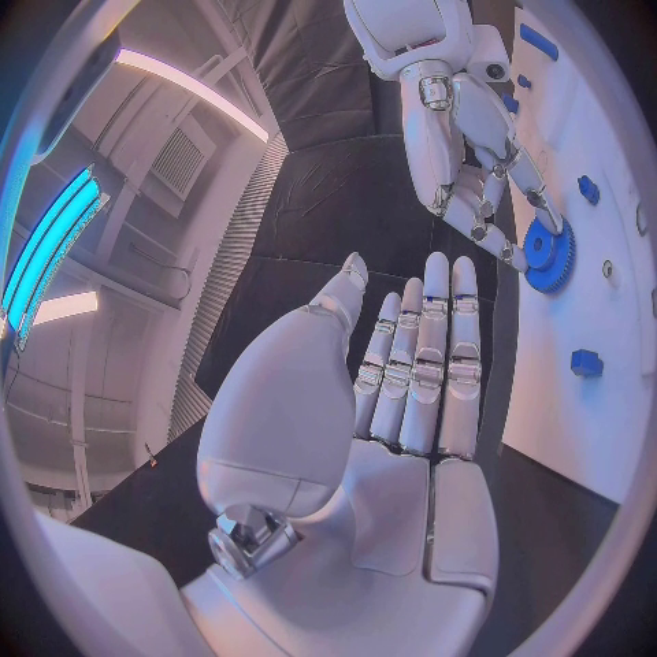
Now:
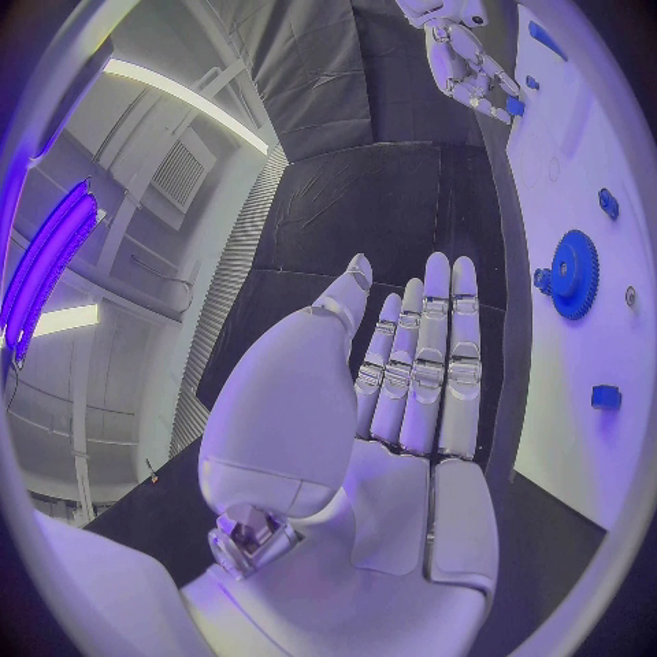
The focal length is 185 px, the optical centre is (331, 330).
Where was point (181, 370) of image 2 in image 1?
[179, 357]
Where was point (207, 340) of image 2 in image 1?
[205, 326]
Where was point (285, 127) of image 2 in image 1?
[286, 116]
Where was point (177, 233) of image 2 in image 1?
[176, 220]
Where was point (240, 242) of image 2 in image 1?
[239, 230]
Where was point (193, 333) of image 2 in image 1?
[192, 320]
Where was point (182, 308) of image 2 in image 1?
[181, 296]
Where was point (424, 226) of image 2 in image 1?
[423, 218]
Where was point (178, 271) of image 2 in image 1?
[177, 259]
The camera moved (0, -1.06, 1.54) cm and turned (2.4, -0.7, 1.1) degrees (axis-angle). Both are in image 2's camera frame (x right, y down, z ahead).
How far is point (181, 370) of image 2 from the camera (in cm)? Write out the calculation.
Same point in image 1: (179, 357)
Lens distortion: too large to triangulate
Depth by eye ≈ 126.4 cm
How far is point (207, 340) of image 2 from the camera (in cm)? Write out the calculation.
Same point in image 1: (205, 326)
Lens distortion: too large to triangulate
Depth by eye ≈ 119.4 cm
